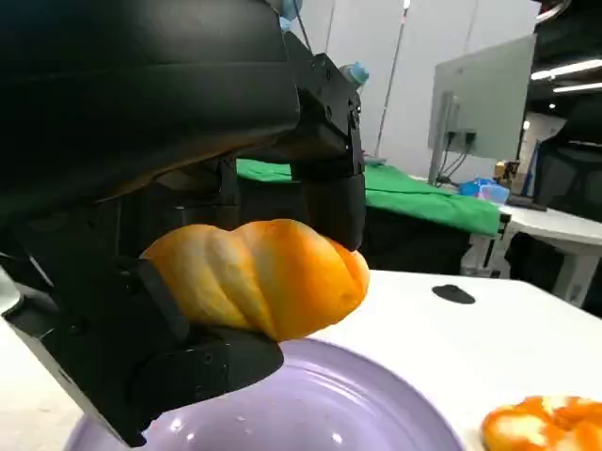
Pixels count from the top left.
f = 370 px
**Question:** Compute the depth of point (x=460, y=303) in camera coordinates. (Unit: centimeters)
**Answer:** 50.6 cm

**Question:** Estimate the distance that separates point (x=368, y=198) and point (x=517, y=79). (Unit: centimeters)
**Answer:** 68.8 cm

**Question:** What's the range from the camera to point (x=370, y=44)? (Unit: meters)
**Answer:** 2.003 m

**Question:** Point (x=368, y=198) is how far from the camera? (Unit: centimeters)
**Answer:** 79.1 cm

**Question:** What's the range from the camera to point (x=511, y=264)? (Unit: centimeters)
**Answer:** 152.6 cm

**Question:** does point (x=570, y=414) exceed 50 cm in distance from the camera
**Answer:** no

